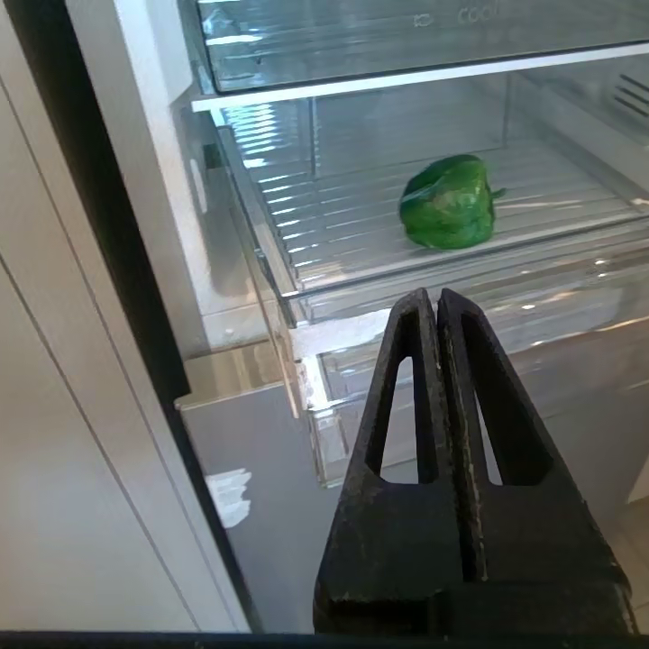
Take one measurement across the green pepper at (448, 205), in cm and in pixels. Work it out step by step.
True size ≈ 8.3 cm
Opposite edges: (402, 221), (491, 191)
Size in the image = √((491 − 402)² + (221 − 191)²) = 94 px
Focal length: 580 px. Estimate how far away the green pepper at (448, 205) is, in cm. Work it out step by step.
Distance from the camera = focal length × true size ÷ size in the image = 580 × 8.3 ÷ 94 = 51.2 cm
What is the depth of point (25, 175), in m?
0.402
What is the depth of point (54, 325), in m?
0.478
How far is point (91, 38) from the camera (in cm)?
35.5
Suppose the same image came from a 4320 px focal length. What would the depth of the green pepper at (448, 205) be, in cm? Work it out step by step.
Distance from the camera = focal length × true size ÷ size in the image = 4320 × 8.3 ÷ 94 = 381.4 cm
